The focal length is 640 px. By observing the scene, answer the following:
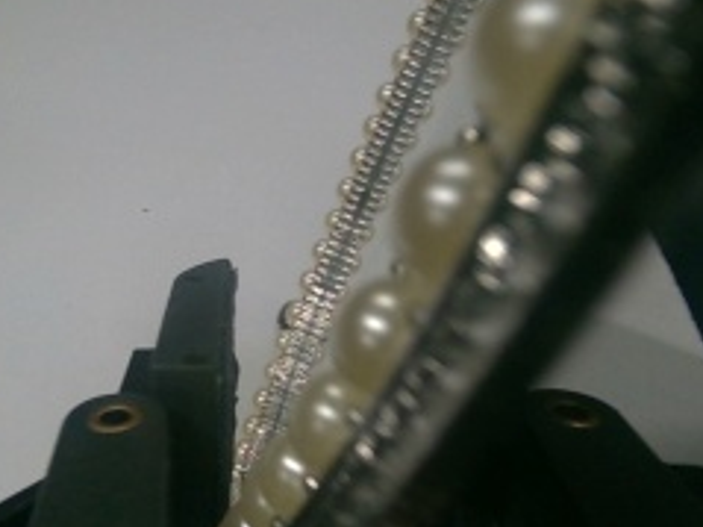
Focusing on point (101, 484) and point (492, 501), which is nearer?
point (101, 484)

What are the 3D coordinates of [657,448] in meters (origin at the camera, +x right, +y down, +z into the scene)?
(0.066, 0.041, 0.152)

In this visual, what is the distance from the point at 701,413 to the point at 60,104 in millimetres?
269

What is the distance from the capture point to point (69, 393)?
169mm

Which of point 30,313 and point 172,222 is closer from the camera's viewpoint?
point 30,313

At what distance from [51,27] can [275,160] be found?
0.201 m

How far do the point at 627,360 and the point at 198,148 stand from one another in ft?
0.533

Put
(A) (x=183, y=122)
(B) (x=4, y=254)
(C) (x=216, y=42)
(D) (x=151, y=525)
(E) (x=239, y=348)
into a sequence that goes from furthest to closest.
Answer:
(C) (x=216, y=42), (A) (x=183, y=122), (B) (x=4, y=254), (E) (x=239, y=348), (D) (x=151, y=525)

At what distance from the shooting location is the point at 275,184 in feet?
0.734

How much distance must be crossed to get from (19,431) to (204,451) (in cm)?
11.7

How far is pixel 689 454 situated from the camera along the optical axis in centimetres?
15.1

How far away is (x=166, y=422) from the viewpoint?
64mm

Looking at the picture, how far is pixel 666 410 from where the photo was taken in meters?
0.159

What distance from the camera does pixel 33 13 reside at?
35.9cm

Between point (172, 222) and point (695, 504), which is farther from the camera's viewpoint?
point (172, 222)

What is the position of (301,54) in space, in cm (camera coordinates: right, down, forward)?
(-2.3, -9.3, 28.5)

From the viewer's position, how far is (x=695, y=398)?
0.527 feet

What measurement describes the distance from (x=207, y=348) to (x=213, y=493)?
0.017m

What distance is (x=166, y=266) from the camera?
201mm

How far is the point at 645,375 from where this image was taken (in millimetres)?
165

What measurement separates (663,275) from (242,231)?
0.122 metres

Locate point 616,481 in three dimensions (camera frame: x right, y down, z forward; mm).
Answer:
(25, 21, 67)

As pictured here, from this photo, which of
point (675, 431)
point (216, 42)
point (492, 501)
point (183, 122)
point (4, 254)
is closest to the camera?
point (492, 501)
